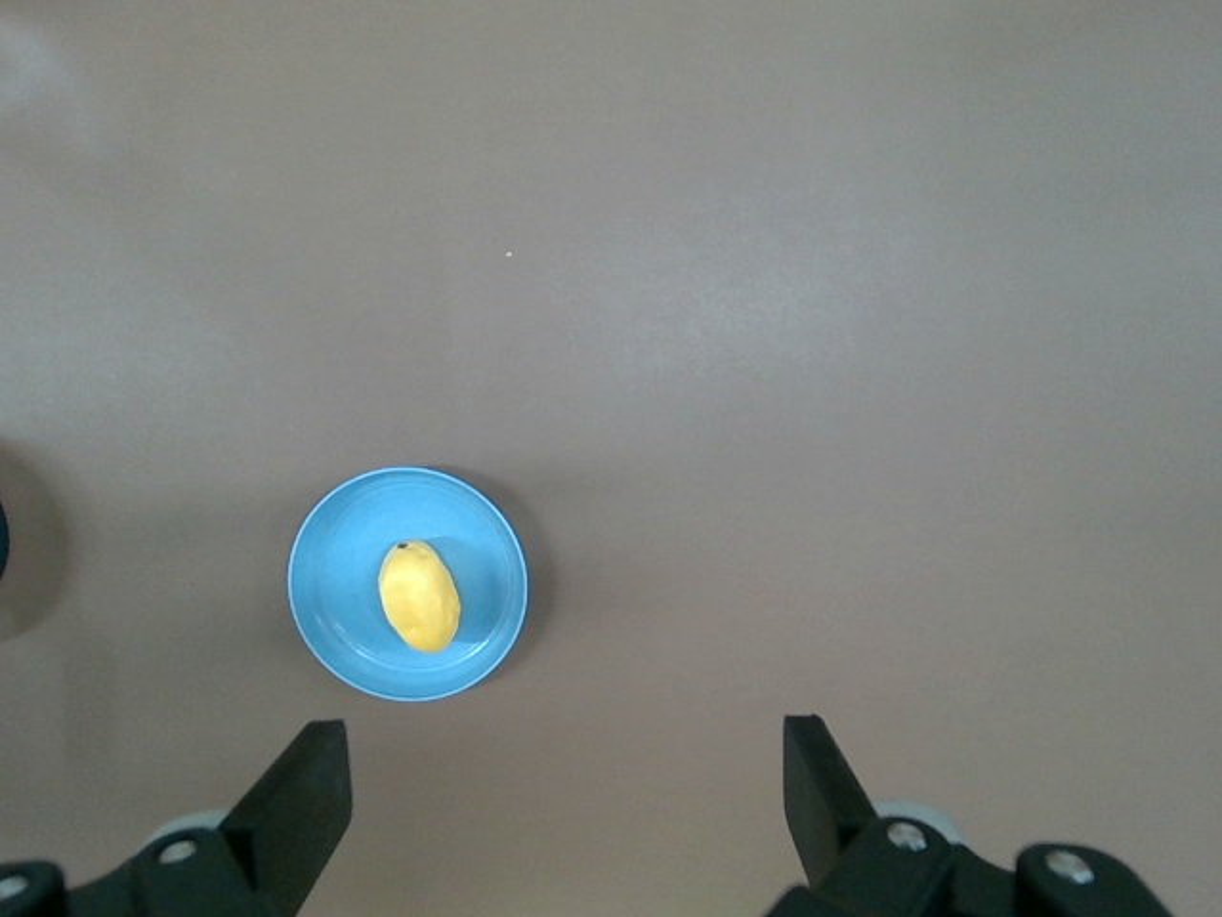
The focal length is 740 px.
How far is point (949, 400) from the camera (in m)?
0.610
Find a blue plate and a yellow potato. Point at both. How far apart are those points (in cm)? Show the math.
Blue plate: at (384, 507), depth ≈ 61.5 cm
Yellow potato: at (422, 606), depth ≈ 57.1 cm
Offset across the image ≈ 8.6 cm
Depth offset = 61.5 − 57.1 = 4.4 cm
Straight-line distance = √(offset across the image² + depth offset²) = √(8.6² + 4.4²) = 9.7 cm
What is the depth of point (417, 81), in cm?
58.1
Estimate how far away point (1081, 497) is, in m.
0.619
